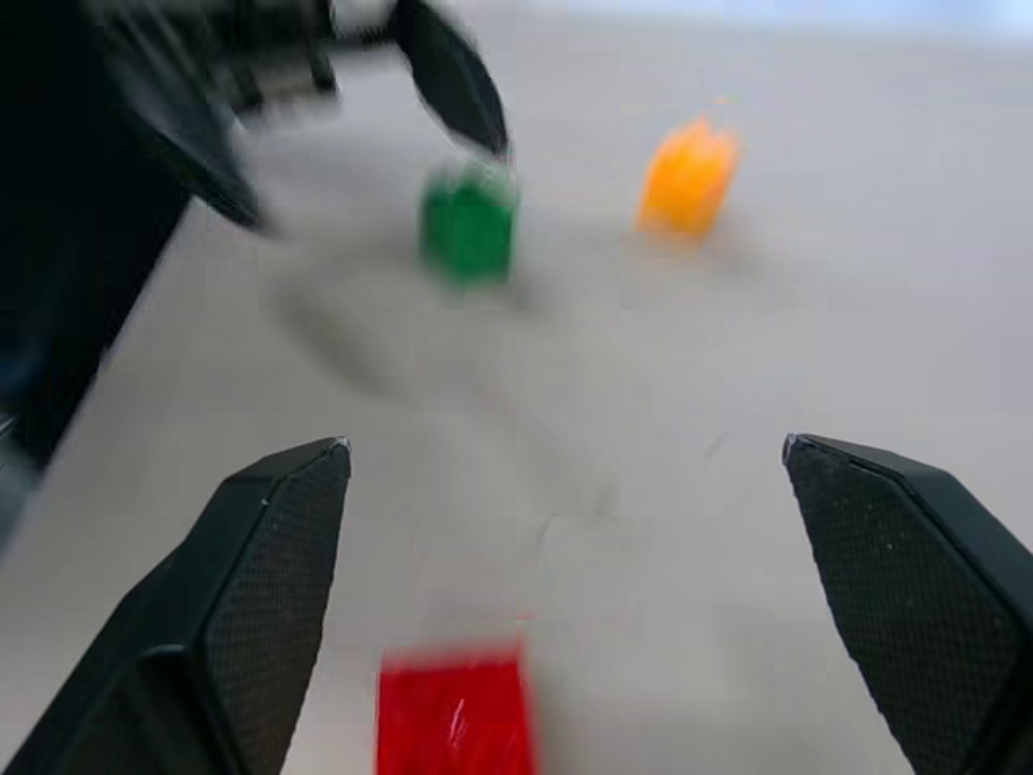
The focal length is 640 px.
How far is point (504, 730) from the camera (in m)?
0.120
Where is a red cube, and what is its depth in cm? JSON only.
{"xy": [454, 719], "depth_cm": 12.1}
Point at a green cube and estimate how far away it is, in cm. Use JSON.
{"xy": [467, 226], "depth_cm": 25.3}
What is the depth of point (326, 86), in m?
0.219
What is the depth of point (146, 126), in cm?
14.7
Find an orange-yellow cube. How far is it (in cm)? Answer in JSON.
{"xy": [690, 176], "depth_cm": 29.1}
